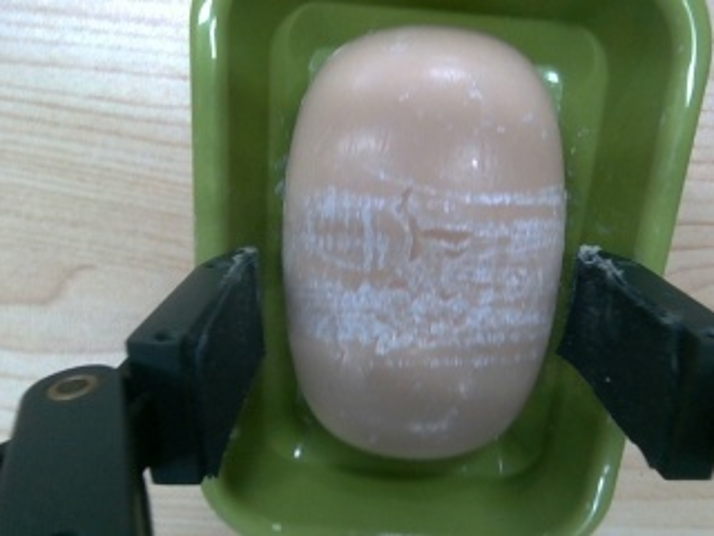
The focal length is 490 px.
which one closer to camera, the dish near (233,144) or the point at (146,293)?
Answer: dish near (233,144)
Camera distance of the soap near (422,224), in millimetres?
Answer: 69
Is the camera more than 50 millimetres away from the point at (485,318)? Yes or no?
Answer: Yes
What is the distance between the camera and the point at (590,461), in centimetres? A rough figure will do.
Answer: 9
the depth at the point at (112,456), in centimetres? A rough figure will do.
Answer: 5
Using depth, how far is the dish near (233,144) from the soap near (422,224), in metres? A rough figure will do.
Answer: 0.04
